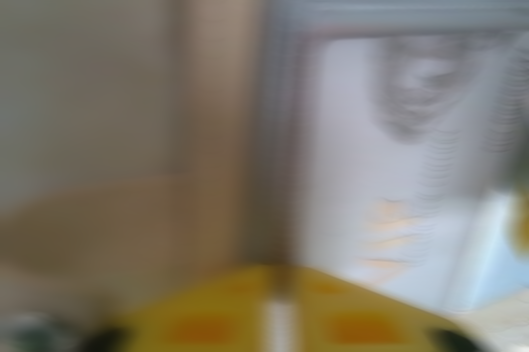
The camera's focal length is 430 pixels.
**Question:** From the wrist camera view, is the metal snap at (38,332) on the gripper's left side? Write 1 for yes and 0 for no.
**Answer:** 1

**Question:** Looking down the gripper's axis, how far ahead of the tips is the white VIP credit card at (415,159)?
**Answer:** It's 1.1cm.

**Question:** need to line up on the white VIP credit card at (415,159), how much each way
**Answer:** 2.9cm to the right and 2.6cm up, then it's aligned.

